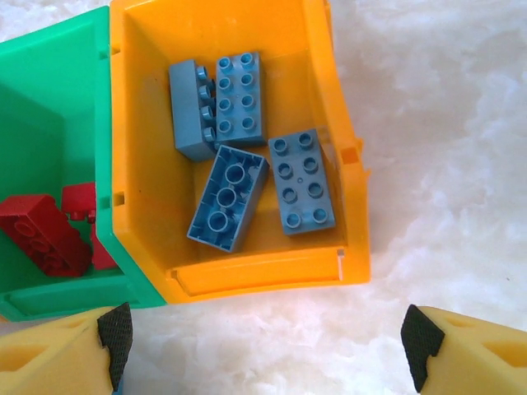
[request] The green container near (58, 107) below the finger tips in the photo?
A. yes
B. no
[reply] B. no
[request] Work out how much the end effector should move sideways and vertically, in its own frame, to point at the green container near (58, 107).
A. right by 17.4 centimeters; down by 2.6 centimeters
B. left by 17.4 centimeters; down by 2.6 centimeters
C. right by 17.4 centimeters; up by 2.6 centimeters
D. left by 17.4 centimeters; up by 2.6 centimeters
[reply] D. left by 17.4 centimeters; up by 2.6 centimeters
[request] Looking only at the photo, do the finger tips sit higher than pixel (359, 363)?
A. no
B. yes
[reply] B. yes
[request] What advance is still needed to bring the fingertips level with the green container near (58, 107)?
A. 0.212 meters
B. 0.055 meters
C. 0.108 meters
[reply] A. 0.212 meters
